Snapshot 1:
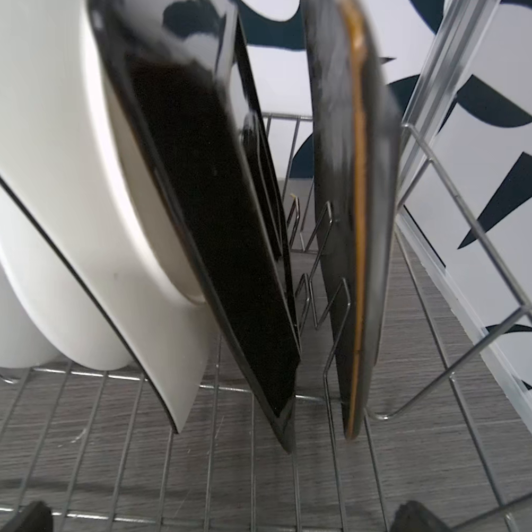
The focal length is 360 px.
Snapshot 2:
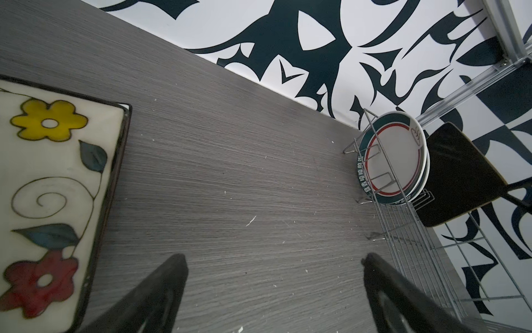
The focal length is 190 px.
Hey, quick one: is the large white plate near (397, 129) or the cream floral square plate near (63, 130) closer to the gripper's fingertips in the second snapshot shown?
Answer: The cream floral square plate.
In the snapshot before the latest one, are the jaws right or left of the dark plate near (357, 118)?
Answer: Left.
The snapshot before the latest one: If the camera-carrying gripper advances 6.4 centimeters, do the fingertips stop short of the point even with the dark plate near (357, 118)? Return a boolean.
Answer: False
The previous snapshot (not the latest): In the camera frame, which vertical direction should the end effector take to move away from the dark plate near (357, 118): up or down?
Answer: Down.
